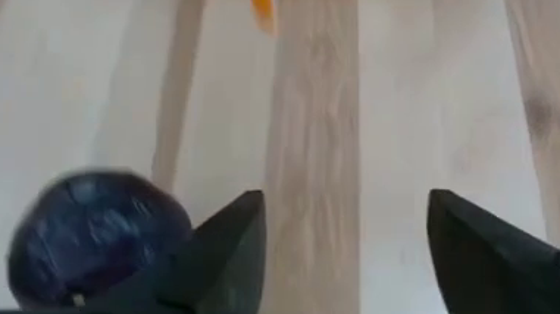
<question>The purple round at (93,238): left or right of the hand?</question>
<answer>left</answer>
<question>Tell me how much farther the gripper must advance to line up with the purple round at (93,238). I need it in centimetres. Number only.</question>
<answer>4.5</answer>
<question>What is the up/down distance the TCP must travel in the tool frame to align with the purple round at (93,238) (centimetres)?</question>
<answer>down by 3.6</answer>
